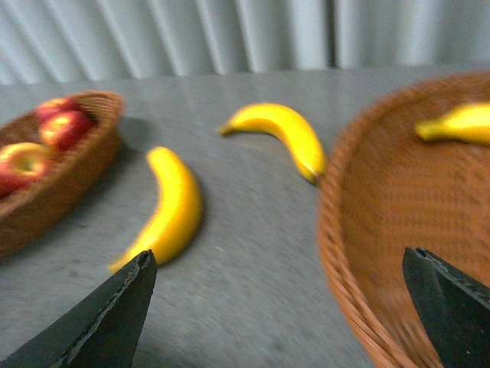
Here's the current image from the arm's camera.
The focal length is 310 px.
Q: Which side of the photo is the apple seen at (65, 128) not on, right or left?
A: Right
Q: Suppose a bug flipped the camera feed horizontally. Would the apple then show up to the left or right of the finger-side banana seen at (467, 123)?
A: Right
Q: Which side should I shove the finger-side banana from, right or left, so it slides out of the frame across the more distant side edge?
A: Right
